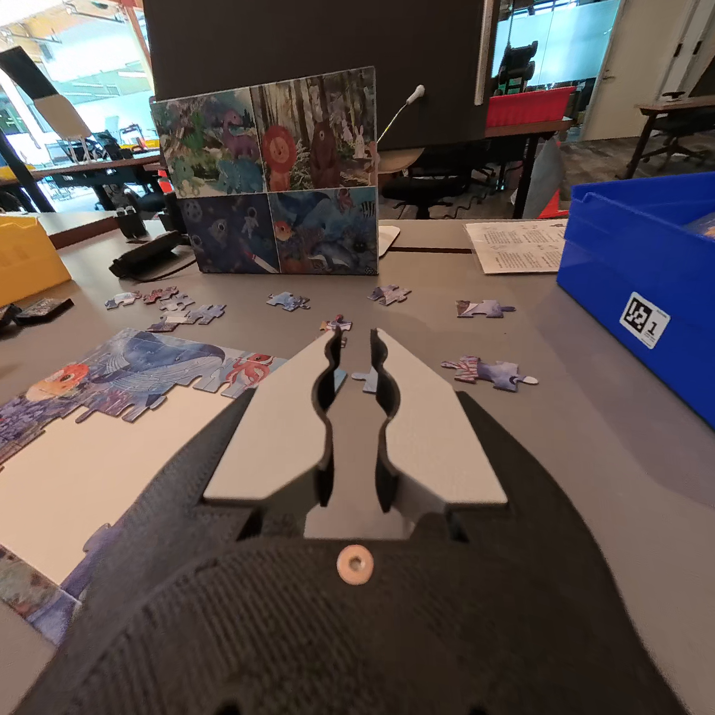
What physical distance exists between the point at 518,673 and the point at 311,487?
0.045 metres

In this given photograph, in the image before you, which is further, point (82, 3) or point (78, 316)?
point (82, 3)

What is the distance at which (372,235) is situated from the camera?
1.311 ft

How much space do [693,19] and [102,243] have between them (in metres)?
7.837

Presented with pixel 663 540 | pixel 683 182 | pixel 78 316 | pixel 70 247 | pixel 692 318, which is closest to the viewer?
pixel 663 540

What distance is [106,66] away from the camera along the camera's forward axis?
15.165 feet

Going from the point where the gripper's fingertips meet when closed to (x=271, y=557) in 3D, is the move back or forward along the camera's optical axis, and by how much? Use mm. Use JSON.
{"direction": "back", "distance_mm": 102}

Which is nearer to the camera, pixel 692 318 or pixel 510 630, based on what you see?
pixel 510 630

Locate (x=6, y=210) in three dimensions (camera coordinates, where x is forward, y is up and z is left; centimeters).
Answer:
(324.1, 158.7, 379.2)

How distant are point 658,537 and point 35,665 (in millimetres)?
304

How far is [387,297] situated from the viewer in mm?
371

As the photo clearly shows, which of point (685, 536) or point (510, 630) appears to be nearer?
point (510, 630)

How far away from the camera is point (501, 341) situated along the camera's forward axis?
286 millimetres

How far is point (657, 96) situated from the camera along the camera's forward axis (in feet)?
15.742

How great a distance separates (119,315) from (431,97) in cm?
48.2

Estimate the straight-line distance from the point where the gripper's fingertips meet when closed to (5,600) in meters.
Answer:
0.235

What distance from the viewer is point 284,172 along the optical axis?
0.391 meters

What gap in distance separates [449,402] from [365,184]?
363mm

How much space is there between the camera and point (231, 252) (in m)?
0.466

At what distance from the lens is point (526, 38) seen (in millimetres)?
4642

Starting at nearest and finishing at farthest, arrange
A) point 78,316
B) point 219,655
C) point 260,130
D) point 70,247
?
point 219,655
point 260,130
point 78,316
point 70,247

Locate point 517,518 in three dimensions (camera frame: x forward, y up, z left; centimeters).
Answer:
(6.0, -3.3, -3.2)

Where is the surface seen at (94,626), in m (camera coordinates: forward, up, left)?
(0.046, -0.041, 0.040)

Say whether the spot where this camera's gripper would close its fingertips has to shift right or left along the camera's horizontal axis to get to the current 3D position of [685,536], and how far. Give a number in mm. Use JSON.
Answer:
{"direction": "right", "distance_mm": 165}

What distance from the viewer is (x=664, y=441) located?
0.629ft

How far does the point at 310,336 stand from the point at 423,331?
120 millimetres

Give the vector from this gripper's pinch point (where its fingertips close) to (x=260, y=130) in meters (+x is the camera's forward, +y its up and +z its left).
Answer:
(0.221, 0.268, 0.121)
